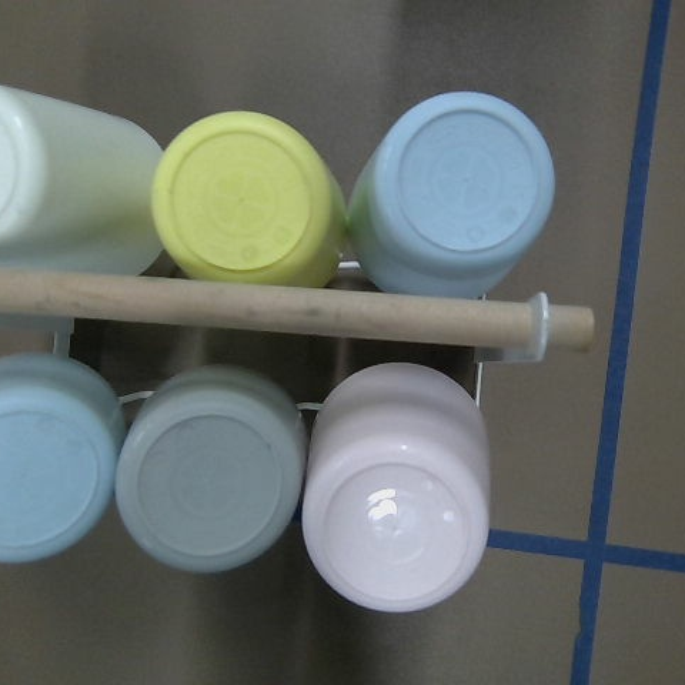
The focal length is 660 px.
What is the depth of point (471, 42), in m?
0.370
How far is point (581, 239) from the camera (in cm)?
36.4
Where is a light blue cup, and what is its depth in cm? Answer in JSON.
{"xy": [453, 193], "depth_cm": 20.7}
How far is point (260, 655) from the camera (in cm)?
35.9
